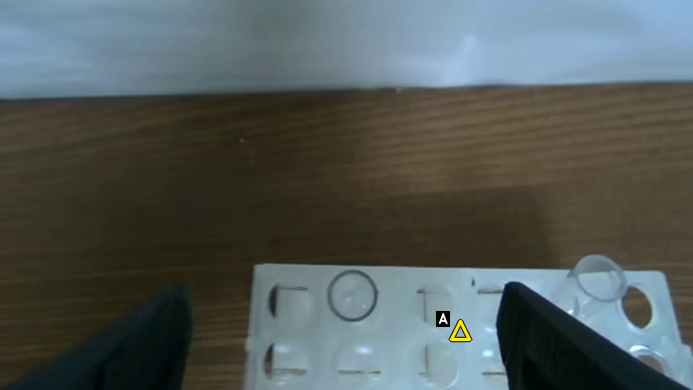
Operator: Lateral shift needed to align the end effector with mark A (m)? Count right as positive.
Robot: +0.047
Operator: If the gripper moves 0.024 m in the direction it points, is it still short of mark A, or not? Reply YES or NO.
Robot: YES
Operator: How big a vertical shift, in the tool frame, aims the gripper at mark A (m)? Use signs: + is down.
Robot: +0.073
